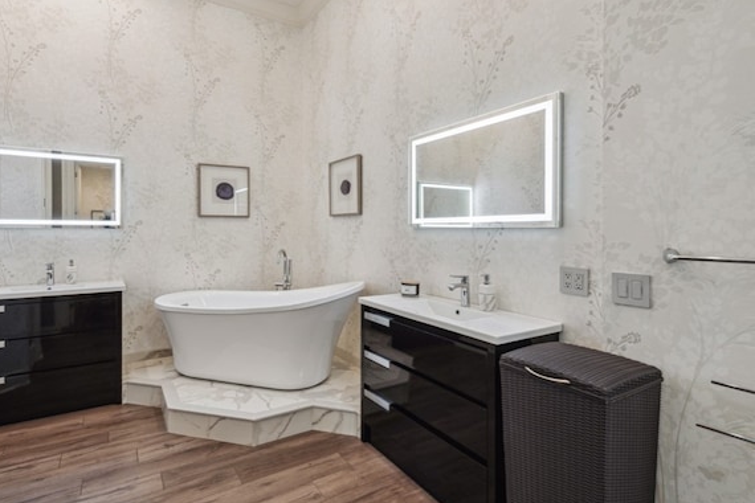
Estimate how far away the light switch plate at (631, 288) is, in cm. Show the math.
Endpoints: (611, 290), (652, 290)
True size ~ 15.5 cm
Size in pixels = 652 - 611 = 41 px
Focal length ~ 390 px
Depth = focal length * true size / size in pixels = 390 * 15.5 / 41 = 147.4 cm
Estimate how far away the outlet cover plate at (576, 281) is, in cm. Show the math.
Endpoints: (559, 281), (590, 281)
True size ~ 13.3 cm
Size in pixels = 590 - 559 = 31 px
Depth = focal length * true size / size in pixels = 390 * 13.3 / 31 = 167.3 cm
